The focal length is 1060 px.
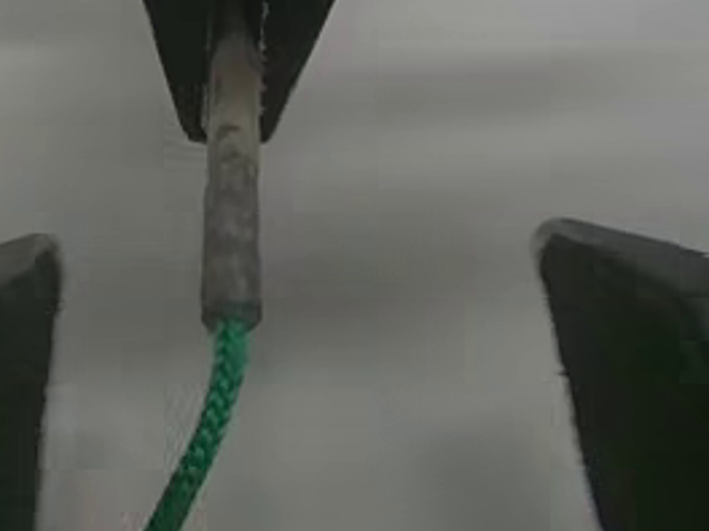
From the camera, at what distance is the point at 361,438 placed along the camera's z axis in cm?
12.4

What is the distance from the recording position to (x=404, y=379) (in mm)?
129

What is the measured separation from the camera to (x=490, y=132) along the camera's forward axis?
163mm

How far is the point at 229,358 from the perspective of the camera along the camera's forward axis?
8.9 centimetres

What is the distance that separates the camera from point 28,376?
0.08 metres

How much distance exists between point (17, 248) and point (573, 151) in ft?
0.32

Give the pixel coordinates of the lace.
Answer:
(186, 505)

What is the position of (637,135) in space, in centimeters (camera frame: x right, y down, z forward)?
(4.2, -2.0, 16.5)

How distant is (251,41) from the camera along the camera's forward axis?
0.11m

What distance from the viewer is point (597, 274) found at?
89mm

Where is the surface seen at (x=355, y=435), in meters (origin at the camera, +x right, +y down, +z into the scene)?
(0.000, 0.019, 0.125)

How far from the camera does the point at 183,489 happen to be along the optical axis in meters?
0.09
